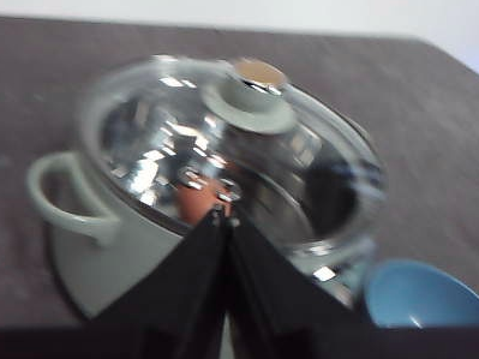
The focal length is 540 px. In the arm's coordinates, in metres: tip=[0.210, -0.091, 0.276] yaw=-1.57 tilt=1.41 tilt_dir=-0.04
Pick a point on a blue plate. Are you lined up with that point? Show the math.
Blue plate: at (409, 294)
Going straight down, the gripper lands: below the picture
Offset right in the picture ~ 0.221 m
Offset up in the picture ~ 0.224 m
Picture right, in the arm's axes = (cos(yaw), sin(yaw)) = (cos(-1.57), sin(-1.57)) = (0.001, -1.000)
Picture up, in the arm's axes = (-sin(yaw), cos(yaw)) = (1.000, 0.001)
Move = offset right * picture right + offset up * picture up = 0.221 * (0.001, -1.000) + 0.224 * (1.000, 0.001) = (0.224, -0.221) m
Target = tip + move = (0.210, -0.091) + (0.224, -0.221) = (0.434, -0.312) m
Length of the move = sqrt(0.224**2 + (-0.221)**2) = 0.315 m
Lined up (within 0.02 m)? 0.315 >= 0.02, so no
